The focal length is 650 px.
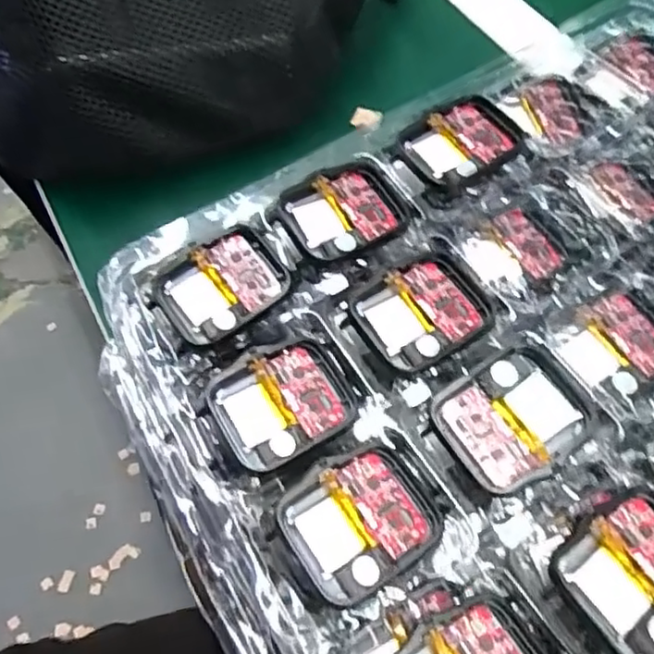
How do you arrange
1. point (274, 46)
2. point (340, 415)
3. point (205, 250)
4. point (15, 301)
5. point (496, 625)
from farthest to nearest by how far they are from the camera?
point (15, 301), point (274, 46), point (205, 250), point (340, 415), point (496, 625)

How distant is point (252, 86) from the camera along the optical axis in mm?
363

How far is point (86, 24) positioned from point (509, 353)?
0.27m

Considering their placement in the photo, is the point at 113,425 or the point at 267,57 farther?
the point at 113,425

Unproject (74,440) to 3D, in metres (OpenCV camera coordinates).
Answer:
(-0.415, 0.186, 1.088)

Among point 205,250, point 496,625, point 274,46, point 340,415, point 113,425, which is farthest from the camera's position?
point 113,425

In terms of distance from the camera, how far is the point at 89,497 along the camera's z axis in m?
1.04

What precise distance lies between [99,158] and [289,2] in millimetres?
134

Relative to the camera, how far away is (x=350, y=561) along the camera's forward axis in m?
0.19

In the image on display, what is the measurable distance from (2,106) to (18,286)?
922mm

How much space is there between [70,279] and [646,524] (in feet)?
3.84

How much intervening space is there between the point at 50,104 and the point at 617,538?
32.7cm

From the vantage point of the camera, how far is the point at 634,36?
0.30 metres

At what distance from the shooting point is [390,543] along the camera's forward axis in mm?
193

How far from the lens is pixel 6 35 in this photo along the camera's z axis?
1.112ft

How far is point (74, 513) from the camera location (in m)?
1.02

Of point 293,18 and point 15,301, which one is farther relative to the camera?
point 15,301

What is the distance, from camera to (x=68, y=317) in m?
1.18

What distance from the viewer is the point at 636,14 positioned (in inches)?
11.87

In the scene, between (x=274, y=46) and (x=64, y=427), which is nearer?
(x=274, y=46)

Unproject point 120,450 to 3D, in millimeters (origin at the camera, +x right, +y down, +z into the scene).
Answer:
(-330, 197, 1060)

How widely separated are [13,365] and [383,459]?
3.611ft

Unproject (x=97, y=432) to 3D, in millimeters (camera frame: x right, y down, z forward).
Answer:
(-375, 172, 1082)
